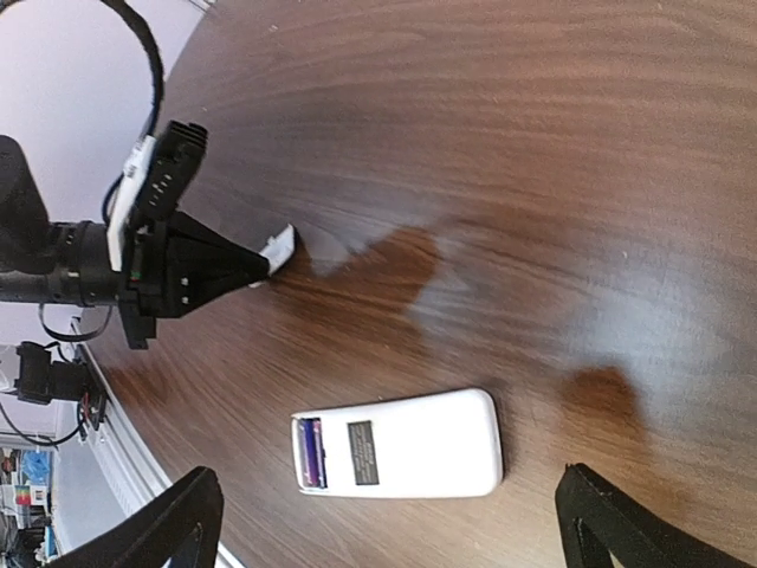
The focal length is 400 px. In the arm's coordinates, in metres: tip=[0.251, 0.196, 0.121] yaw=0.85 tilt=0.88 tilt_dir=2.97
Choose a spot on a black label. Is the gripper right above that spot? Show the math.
Black label: at (361, 431)
Where the gripper would land: (513, 445)
Offset right in the picture ~ -0.080 m
Offset up in the picture ~ 0.009 m
Picture right, in the arm's axes = (cos(yaw), sin(yaw)) = (cos(0.85), sin(0.85)) = (0.660, 0.751)
Picture up, in the arm's axes = (-sin(yaw), cos(yaw)) = (-0.751, 0.660)
Move = offset right * picture right + offset up * picture up = -0.080 * (0.660, 0.751) + 0.009 * (-0.751, 0.660) = (-0.060, -0.054) m
Goal = tip + move = (0.251, 0.196) + (-0.060, -0.054) = (0.191, 0.142) m
Length of the move = sqrt((-0.060)**2 + (-0.054)**2) = 0.081 m
Lined up (within 0.02 m)? 0.081 >= 0.02, so no
